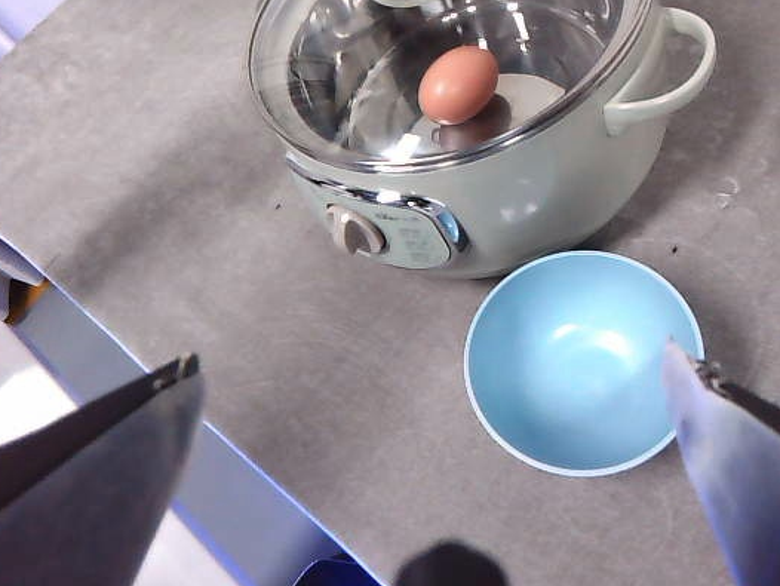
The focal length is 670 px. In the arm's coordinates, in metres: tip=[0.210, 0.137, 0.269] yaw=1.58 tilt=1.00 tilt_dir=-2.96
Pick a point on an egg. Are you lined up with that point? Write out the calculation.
Egg: at (458, 83)
Where the gripper would land if lowered straight down: (561, 579)
Offset right in the picture ~ -0.031 m
Offset up in the picture ~ 0.267 m
Picture right, in the arm's axes = (cos(yaw), sin(yaw)) = (cos(1.58), sin(1.58)) = (-0.009, 1.000)
Picture up, in the arm's axes = (-sin(yaw), cos(yaw)) = (-1.000, -0.009)
Move = offset right * picture right + offset up * picture up = -0.031 * (-0.009, 1.000) + 0.267 * (-1.000, -0.009) = (-0.267, -0.033) m
New position = tip + move = (0.210, 0.137) + (-0.267, -0.033) = (-0.057, 0.104) m
Distance to move = sqrt((-0.267)**2 + (-0.033)**2) = 0.269 m
Lined up (within 0.02 m)? 0.269 >= 0.02, so no
